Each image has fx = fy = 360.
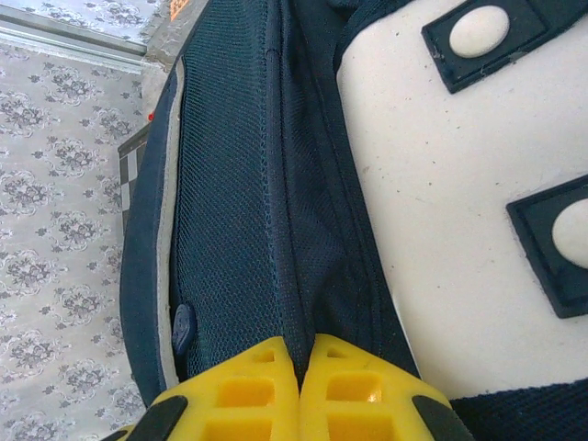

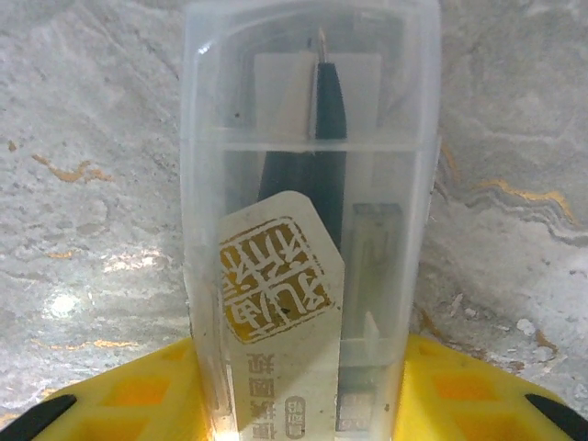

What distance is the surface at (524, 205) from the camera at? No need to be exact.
77 millimeters
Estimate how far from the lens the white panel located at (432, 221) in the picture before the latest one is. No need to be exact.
102 millimeters
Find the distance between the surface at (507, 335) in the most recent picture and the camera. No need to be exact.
91 millimeters
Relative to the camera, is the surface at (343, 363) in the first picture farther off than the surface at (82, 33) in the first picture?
no
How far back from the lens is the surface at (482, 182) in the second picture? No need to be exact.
75 millimeters
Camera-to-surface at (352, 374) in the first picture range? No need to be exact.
71 millimeters
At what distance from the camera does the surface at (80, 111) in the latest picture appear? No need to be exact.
71 millimeters
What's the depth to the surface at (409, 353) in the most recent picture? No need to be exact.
81 millimeters
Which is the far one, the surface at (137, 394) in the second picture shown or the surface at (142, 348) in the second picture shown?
the surface at (142, 348) in the second picture shown
